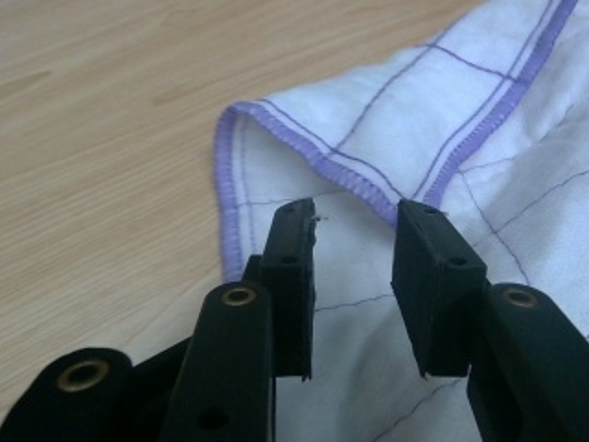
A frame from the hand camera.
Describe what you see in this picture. A white cloth with purple edging and thin purple stitched lines lies on a light wood-grain surface, with part of it folded over. Two black gripper fingers reach in from the bottom of the view, over the cloth.
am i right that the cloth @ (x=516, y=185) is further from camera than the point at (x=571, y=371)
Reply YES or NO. YES
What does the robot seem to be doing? Folding or unfolding fabric
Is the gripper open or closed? The gripper is open.
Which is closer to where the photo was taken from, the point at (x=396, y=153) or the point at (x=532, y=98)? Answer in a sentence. I'd say the point at (x=396, y=153).
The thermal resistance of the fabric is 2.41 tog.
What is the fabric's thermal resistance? 2.41 tog
